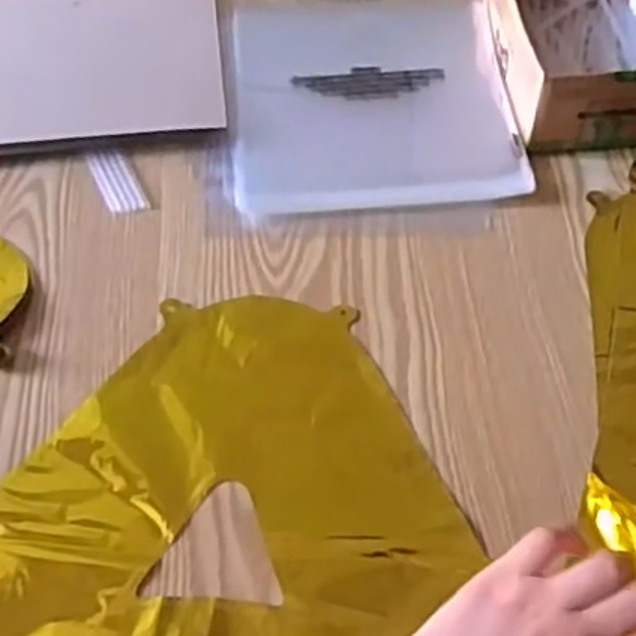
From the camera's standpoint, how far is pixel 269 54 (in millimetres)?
703

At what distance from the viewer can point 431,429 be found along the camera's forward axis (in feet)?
1.72

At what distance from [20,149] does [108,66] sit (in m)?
0.10

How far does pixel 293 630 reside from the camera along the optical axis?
1.514 ft

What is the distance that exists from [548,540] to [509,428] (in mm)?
134

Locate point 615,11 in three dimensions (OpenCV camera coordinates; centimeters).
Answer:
(24.1, -24.8, 71.6)

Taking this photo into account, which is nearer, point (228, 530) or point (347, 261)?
point (228, 530)

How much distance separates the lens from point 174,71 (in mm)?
700

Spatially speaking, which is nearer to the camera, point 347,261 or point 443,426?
point 443,426

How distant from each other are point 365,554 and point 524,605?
115mm

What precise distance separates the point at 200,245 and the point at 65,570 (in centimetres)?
23.1

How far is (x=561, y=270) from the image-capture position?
587 millimetres

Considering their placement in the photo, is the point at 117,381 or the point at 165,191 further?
the point at 165,191

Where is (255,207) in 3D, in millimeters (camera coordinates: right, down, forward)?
(-42, -77, 630)

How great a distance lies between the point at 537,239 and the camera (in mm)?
606

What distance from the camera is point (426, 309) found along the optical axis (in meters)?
0.57

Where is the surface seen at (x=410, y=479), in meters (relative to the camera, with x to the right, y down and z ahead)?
(0.053, 0.091, 0.505)

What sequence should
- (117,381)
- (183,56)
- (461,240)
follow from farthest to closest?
(183,56) > (461,240) > (117,381)

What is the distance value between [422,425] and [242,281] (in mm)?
157

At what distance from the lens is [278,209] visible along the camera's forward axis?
24.94 inches

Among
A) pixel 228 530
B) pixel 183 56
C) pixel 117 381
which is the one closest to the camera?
pixel 228 530

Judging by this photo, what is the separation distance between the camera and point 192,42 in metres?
0.71

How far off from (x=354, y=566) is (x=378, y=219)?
249 millimetres
